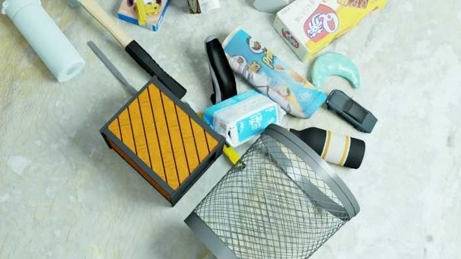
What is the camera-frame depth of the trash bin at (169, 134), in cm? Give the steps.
Edge pixels: (126, 102), (202, 174)
Real size across the view ≈ 19.3 cm
Size in pixels = √((202 − 126)² + (174 − 102)²) = 105 px
Focal length ≈ 590 px
Distance = focal length × real size ÷ size in pixels = 590 × 19.3 ÷ 105 = 108.4 cm
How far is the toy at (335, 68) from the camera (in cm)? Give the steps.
Edge pixels: (310, 73), (359, 73)
Real size across the view ≈ 9.9 cm
Size in pixels = 359 − 310 = 49 px
Distance = focal length × real size ÷ size in pixels = 590 × 9.9 ÷ 49 = 119.2 cm
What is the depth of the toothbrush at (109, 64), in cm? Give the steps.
Edge pixels: (88, 41), (135, 94)
Real size across the view ≈ 14.3 cm
Size in pixels = √((135 − 88)² + (94 − 41)²) = 71 px
Distance = focal length × real size ÷ size in pixels = 590 × 14.3 ÷ 71 = 118.8 cm
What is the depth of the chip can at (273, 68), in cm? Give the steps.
Edge pixels: (224, 39), (315, 111)
Real size across the view ≈ 23.2 cm
Size in pixels = √((315 − 224)² + (111 − 39)²) = 116 px
Distance = focal length × real size ÷ size in pixels = 590 × 23.2 ÷ 116 = 118.0 cm
